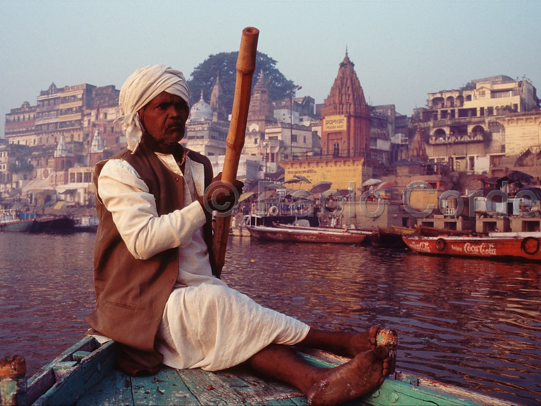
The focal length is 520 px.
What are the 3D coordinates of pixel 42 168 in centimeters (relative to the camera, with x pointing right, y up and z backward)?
(-2966, 445, -6818)

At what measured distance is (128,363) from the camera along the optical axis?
2.13m

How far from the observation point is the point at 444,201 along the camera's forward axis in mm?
27987

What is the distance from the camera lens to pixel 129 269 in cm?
216

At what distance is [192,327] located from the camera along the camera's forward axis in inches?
82.4

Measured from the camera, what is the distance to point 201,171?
8.34 feet

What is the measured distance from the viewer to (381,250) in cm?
2109

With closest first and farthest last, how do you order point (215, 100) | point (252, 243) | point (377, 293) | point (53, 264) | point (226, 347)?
1. point (226, 347)
2. point (377, 293)
3. point (53, 264)
4. point (252, 243)
5. point (215, 100)

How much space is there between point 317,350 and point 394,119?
57.6m

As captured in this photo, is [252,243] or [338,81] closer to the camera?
[252,243]

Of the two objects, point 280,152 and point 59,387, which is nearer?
point 59,387

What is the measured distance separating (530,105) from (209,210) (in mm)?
49699

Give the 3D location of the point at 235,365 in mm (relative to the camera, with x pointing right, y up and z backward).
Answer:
(-146, -679, -2169)

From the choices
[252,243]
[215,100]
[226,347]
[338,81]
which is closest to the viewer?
[226,347]

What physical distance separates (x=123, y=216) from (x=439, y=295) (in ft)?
26.8

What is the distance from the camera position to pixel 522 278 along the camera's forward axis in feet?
38.8

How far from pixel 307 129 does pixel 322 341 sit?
50083 millimetres

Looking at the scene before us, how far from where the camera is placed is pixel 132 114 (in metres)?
2.35

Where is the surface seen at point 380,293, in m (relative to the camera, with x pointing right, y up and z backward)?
(2.02, -1.65, -9.46)

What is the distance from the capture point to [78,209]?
51.7 meters

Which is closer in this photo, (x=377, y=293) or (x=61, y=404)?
(x=61, y=404)

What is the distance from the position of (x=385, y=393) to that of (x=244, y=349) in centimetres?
58

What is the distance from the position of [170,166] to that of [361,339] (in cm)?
115
